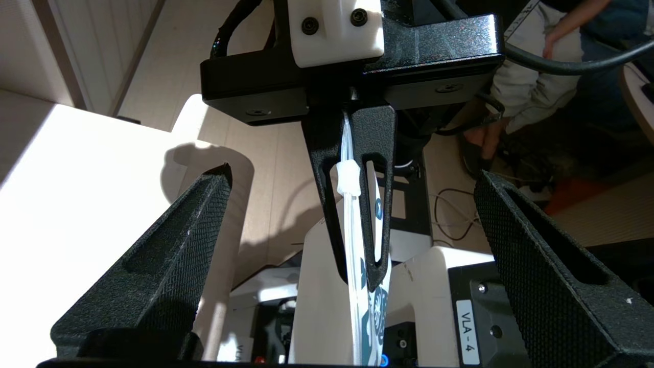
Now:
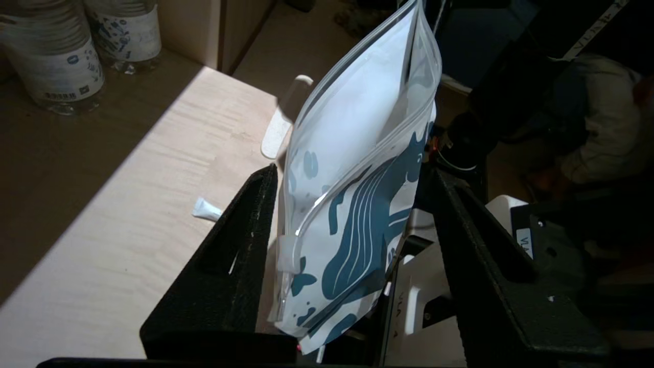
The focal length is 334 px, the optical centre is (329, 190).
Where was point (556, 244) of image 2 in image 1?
[501, 318]
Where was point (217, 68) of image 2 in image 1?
[76, 105]
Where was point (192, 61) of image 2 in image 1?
[35, 98]
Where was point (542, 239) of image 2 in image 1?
[486, 315]
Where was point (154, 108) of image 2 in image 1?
out of view
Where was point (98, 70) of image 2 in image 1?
out of view
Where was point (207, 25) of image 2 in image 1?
[36, 56]
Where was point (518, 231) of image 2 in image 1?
[458, 303]
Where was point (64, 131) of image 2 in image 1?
out of view
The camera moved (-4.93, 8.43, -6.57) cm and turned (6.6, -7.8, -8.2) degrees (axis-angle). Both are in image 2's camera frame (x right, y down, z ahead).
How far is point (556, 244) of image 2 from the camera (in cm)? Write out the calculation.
Same point in image 1: (501, 318)
Lens distortion: small
With the camera's turn undone = (501, 318) rotated by (-6.6, 7.8, 8.2) degrees = (549, 409)
Disparity in y = 409 − 244 = 165 px
Pixels from centre = 409 − 190 = 219 px
Depth = (focal length × move down − pixels from centre × move ahead) / disparity = (334 × 8.43 − 219 × (-6.57)) / 165 = (2815.62 − (-1438.83)) / 165 = 4254.45 / 165 = 25.8 cm
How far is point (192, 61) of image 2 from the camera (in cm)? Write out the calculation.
Same point in image 1: (35, 98)
Lens distortion: small
With the camera's turn undone = (35, 98) rotated by (-6.6, 7.8, 8.2) degrees = (125, 112)
Disparity in x = 125 − 192 = -67 px
Pixels from centre = 125 − 329 = -204 px
Depth = (focal length × move right − pixels from centre × move ahead) / disparity = (334 × (-4.93) − (-204) × (-6.57)) / (-67) = (-1646.62 − 1340.28) / (-67) = -2986.9 / (-67) = 44.6 cm
